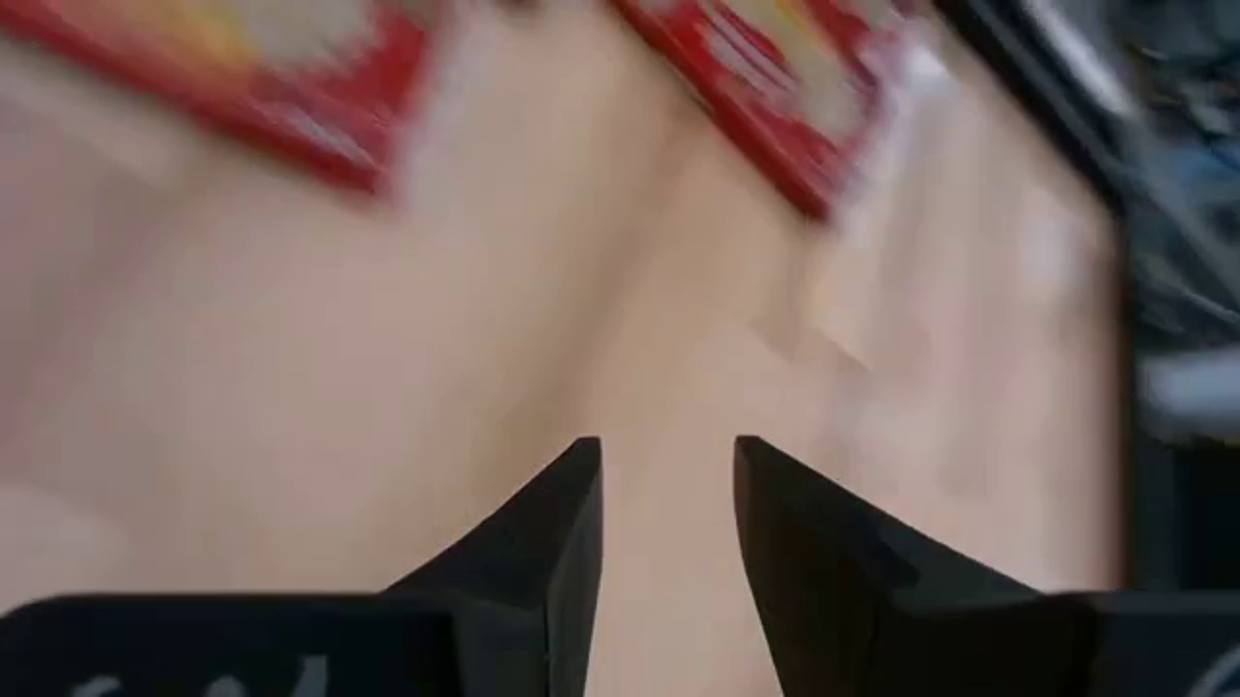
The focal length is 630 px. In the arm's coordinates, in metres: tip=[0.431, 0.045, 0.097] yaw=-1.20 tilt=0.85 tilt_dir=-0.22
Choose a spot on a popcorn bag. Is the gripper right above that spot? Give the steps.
Popcorn bag: pixel (299, 74)
Going straight down, the gripper lands at: (470, 499)
Gap right in the picture ≈ -0.068 m
Gap up in the picture ≈ 0.115 m
Picture right, in the arm's axes = (cos(yaw), sin(yaw)) = (cos(-1.20), sin(-1.20)) = (0.362, -0.932)
Picture up, in the arm's axes = (-sin(yaw), cos(yaw)) = (0.932, 0.362)
Move = gap right × picture right + gap up × picture up = -0.068 × (0.362, -0.932) + 0.115 × (0.932, 0.362) = (0.083, 0.105) m
Target = tip + move = (0.431, 0.045) + (0.083, 0.105) = (0.514, 0.150) m
Distance to move = √(0.083² + 0.105²) = 0.134 m
Lined up (within 0.02 m)? 0.134 ≥ 0.02, so no
